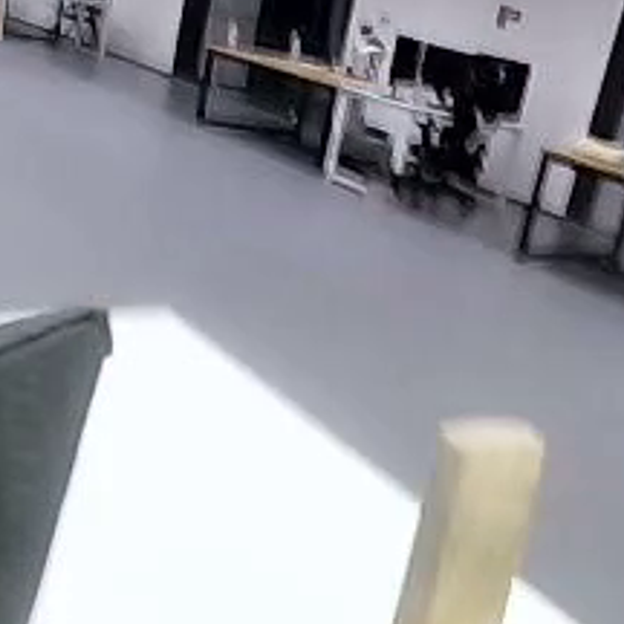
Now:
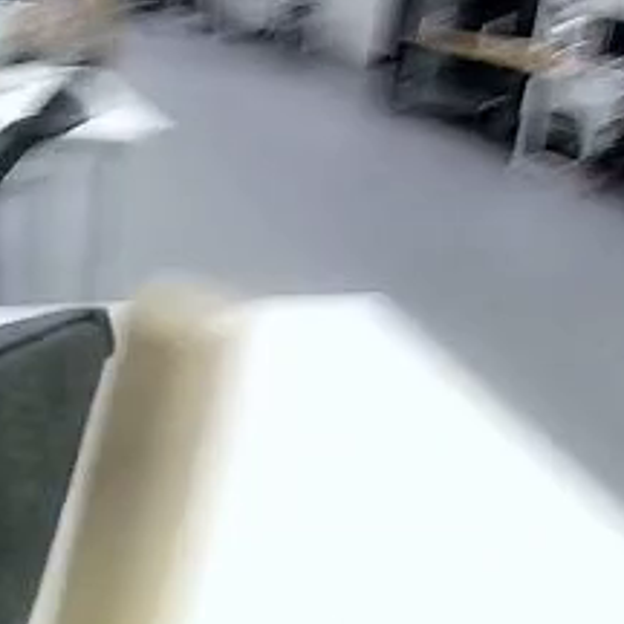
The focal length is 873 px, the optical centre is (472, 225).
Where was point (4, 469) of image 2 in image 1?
on the gripper
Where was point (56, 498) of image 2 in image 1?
on the gripper
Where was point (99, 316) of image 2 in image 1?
on the gripper
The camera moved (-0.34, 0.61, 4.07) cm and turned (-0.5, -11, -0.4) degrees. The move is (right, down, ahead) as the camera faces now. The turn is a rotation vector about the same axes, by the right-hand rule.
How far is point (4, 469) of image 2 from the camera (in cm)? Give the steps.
Match in image 1: it moves with the camera, so can't triangulate
Depth by eye ~ 7.8 cm
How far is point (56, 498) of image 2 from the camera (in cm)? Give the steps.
Match in image 1: it moves with the camera, so can't triangulate
Depth by eye ~ 8.7 cm
